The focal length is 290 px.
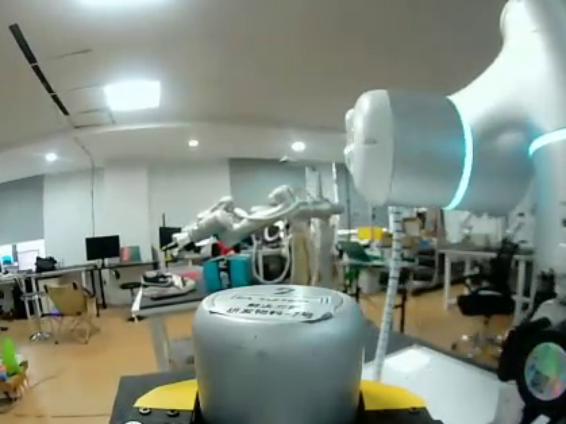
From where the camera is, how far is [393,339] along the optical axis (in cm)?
60.8

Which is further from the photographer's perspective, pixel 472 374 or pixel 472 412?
pixel 472 374

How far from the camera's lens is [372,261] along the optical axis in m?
2.352

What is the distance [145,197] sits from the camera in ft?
14.983

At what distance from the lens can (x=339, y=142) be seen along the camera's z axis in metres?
4.913

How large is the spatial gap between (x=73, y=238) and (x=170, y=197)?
1.936m

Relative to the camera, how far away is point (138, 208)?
4502 millimetres

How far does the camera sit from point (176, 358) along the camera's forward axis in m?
1.720

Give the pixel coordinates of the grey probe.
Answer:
(278, 372)

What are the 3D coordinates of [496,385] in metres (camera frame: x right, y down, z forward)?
(0.373, 0.278, 0.320)

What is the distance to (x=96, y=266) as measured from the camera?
377.2 centimetres

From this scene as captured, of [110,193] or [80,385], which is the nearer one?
[80,385]

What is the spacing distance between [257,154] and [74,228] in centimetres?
355.6

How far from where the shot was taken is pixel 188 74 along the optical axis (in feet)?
8.288

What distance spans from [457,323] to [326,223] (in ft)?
6.069

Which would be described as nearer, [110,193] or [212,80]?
[212,80]

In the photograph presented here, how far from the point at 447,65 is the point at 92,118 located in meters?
3.990

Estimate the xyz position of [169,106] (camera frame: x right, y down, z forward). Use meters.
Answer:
(-1.342, -1.322, 3.104)
